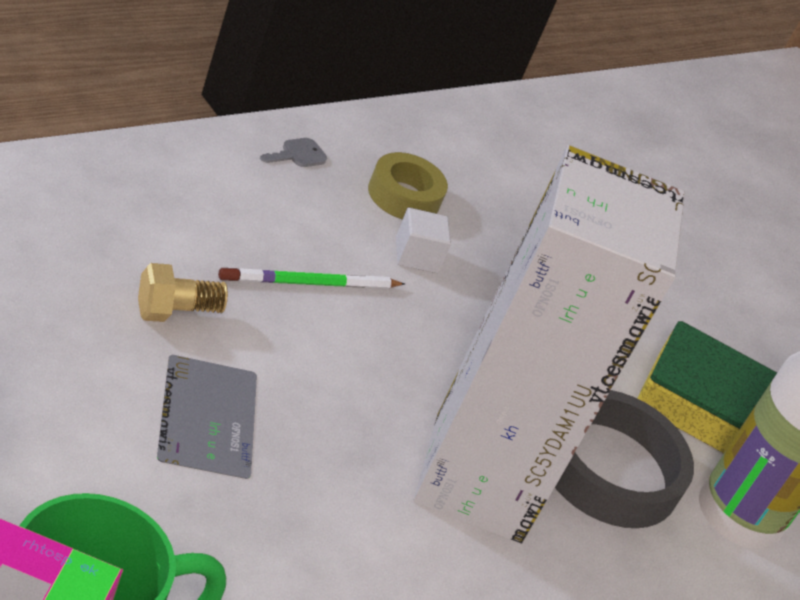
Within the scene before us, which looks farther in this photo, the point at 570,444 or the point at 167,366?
the point at 167,366

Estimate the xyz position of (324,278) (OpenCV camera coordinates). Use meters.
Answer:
(-0.049, -0.014, 1.049)

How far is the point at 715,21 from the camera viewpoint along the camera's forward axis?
3.66m

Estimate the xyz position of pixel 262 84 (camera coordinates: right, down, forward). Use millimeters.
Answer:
(-230, -360, 2704)

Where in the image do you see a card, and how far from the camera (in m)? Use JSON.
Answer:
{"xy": [208, 417], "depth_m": 0.935}

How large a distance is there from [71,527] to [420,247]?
15.54 inches

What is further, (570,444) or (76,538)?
(570,444)

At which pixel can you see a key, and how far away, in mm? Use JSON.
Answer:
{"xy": [298, 153], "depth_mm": 1147}

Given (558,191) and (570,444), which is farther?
(570,444)

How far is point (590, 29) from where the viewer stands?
3.45 m

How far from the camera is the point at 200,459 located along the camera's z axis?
0.91 m

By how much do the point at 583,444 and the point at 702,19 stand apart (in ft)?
9.12

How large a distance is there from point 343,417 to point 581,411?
0.17m

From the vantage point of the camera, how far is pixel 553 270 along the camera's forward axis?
2.689 feet

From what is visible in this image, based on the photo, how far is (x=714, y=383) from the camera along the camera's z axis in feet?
3.48

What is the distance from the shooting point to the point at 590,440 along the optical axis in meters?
1.03

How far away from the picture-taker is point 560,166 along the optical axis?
0.86 meters

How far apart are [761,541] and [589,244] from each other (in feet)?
0.95

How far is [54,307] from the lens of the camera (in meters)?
0.96
